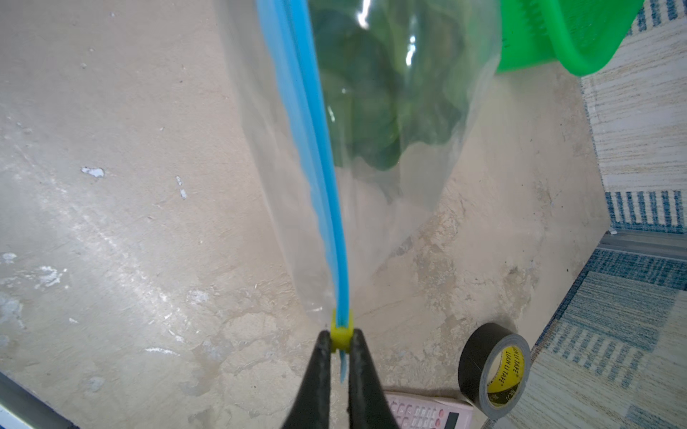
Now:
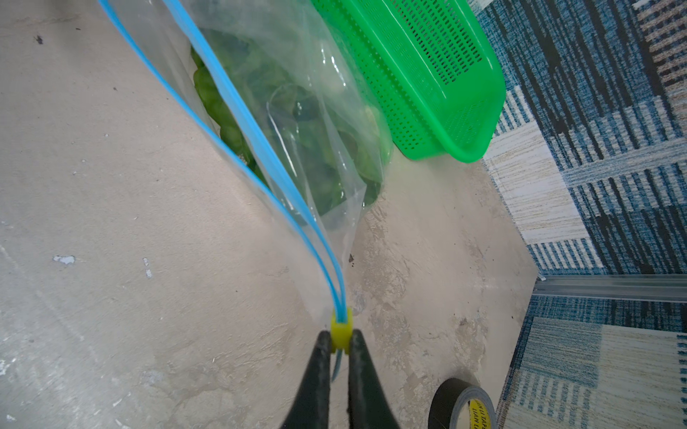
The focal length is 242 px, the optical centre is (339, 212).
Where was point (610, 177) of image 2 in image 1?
out of view
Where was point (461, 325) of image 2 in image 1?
[511, 274]
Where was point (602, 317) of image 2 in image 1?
[681, 282]
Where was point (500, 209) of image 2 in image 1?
[585, 146]
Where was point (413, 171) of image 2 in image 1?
[488, 88]
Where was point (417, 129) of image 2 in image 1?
[515, 21]
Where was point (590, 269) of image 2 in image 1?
[684, 228]
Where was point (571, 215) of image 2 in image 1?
[685, 160]
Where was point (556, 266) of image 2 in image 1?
[637, 220]
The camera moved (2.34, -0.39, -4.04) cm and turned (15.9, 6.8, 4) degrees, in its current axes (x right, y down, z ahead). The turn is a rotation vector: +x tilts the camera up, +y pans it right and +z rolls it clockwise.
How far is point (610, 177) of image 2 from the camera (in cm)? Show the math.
Same point in image 1: out of view, so can't triangulate
Depth ~ 42.5 cm
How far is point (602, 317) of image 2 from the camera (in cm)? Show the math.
Same point in image 1: (681, 282)
Lens distortion: small
Without the rotation = (681, 282) rotated by (-15.9, -6.8, -4) degrees = (641, 322)
Shift in x = 641 - 602 = 39 px
Pixels from centre = 641 - 339 = 302 px
Depth = (focal length * move right - pixels from centre * move ahead) / shift = (242 * 2.34 - 302 * (-4.04)) / 39 = (566.28 - (-1220.08)) / 39 = 1786.36 / 39 = 45.8 cm
